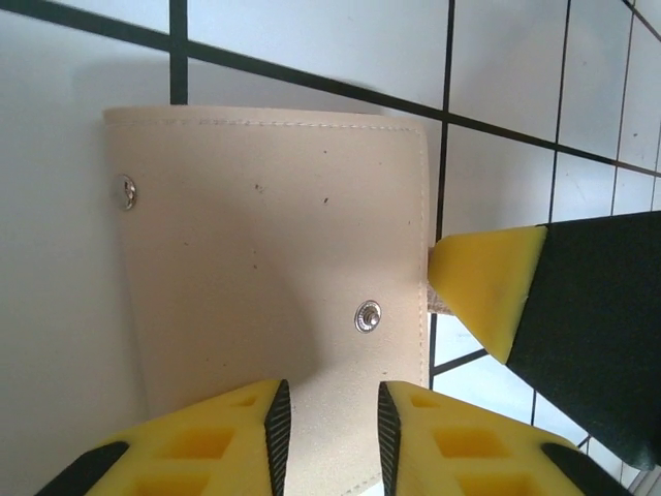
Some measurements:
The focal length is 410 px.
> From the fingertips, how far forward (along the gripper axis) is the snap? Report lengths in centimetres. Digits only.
3
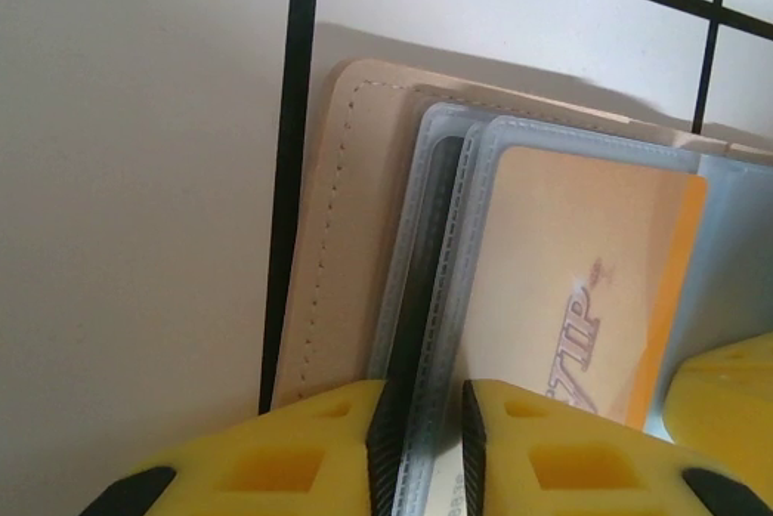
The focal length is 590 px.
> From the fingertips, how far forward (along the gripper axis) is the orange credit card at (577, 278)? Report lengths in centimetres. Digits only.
2
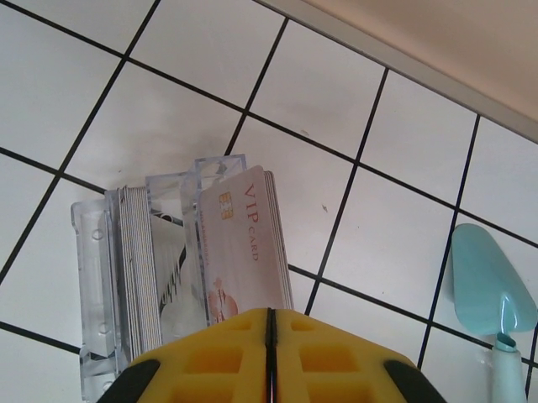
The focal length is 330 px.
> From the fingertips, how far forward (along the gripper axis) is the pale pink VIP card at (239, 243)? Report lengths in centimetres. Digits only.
5
